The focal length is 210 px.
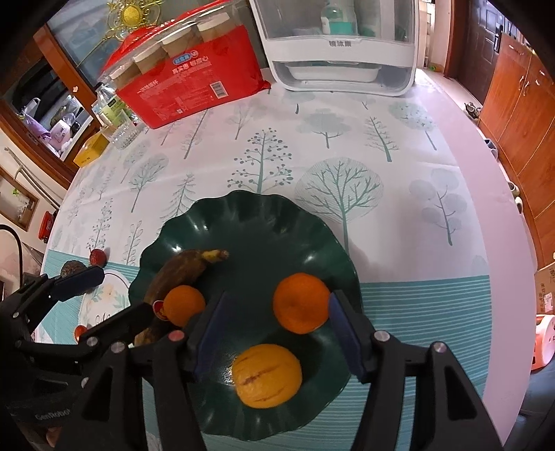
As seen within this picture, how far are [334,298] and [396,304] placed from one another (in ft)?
0.320

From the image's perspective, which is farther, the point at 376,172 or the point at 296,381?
the point at 376,172

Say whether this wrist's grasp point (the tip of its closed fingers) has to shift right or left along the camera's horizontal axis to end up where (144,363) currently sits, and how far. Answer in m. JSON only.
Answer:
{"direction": "left", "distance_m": 0.055}

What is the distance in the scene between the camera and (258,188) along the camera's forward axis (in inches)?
9.58

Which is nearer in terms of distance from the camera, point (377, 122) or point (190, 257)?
point (190, 257)

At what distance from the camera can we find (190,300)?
16.5cm

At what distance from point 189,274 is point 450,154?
0.359 meters

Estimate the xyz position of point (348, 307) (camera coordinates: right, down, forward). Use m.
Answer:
(0.035, 0.034, 0.098)

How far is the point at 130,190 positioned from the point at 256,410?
0.389m

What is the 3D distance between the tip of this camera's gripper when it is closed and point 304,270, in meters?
0.057

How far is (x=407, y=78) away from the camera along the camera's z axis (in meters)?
0.227

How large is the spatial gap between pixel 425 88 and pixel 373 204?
0.345m

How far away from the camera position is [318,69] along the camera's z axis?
267 millimetres

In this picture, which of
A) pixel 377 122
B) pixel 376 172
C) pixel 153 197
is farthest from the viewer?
pixel 153 197

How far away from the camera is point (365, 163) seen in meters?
0.227

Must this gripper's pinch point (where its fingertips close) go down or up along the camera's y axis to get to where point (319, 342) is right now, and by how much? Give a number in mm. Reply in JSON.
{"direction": "down", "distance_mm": 46}

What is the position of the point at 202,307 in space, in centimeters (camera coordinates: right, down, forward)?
(-6.7, 6.0, 17.2)

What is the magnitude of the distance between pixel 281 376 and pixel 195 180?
0.264 meters

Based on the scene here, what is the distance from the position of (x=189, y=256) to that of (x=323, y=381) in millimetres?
162

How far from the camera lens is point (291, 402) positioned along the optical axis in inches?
5.18

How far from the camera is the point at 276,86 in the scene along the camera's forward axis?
342mm

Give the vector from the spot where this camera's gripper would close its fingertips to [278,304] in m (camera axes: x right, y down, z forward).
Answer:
(-0.001, 0.013, 0.024)

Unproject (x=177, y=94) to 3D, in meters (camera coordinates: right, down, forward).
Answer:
(-0.196, -0.281, 0.307)

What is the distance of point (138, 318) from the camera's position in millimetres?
101

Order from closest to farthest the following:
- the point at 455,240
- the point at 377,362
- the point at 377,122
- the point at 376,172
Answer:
the point at 377,362 < the point at 455,240 < the point at 376,172 < the point at 377,122

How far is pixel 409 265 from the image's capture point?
6.81 inches

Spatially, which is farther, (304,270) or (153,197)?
(153,197)
